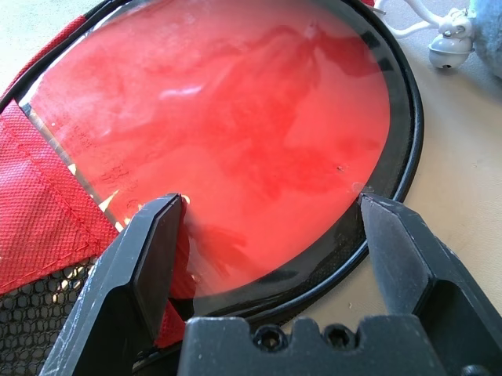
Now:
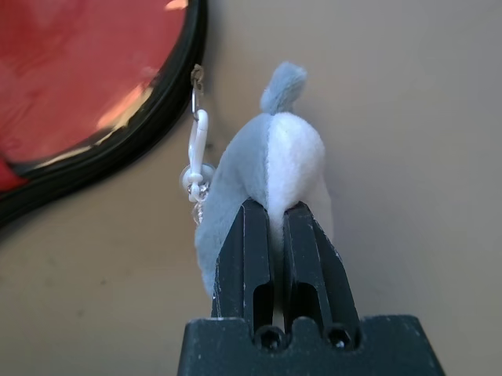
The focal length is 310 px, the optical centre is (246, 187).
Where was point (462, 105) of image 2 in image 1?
out of view
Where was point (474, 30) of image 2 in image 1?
out of view
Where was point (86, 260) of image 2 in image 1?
out of view
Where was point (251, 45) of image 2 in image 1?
[468, 124]
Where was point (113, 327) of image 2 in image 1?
out of view
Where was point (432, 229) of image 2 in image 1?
out of view
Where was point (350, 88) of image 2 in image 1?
out of view
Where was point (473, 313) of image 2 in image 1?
out of view
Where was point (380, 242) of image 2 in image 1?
out of view
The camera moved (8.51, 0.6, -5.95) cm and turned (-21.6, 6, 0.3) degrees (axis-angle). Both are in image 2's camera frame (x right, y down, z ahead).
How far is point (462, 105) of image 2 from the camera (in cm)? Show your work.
Match in image 1: out of view, so can't triangulate
Estimated depth ≈ 19.8 cm
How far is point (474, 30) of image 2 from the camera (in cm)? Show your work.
Match in image 1: out of view, so can't triangulate
Estimated depth ≈ 19.8 cm
